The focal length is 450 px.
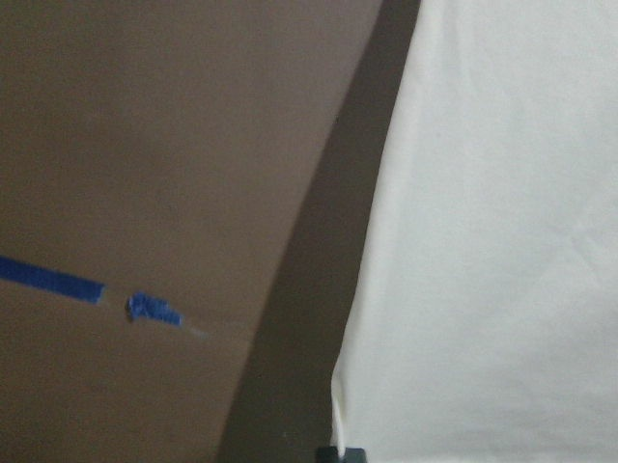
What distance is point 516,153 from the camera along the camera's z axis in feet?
0.69

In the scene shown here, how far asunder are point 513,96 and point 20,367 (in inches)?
10.06

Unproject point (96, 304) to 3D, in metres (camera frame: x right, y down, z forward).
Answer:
(-0.095, 0.031, 0.200)

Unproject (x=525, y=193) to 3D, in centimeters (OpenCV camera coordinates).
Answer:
(10.2, -1.9, 21.2)

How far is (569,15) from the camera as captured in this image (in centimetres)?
20.8

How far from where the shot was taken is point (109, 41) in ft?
0.64

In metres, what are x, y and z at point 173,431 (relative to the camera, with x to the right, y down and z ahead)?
(-0.063, 0.091, 0.207)

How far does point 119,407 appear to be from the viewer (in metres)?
0.20

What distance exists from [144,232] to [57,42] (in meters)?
0.09

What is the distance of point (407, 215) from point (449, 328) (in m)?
0.06

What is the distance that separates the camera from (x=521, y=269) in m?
0.21

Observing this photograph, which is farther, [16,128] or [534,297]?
[534,297]

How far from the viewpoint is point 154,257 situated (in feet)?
0.66

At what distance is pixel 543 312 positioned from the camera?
21.6cm

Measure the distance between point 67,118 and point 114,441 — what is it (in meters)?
0.15

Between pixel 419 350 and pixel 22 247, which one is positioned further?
pixel 419 350

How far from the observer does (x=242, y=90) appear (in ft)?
0.66

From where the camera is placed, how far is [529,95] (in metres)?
0.21

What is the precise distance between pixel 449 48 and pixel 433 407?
0.17 metres

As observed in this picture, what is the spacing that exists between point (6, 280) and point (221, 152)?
109 millimetres

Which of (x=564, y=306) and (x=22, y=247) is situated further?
(x=564, y=306)
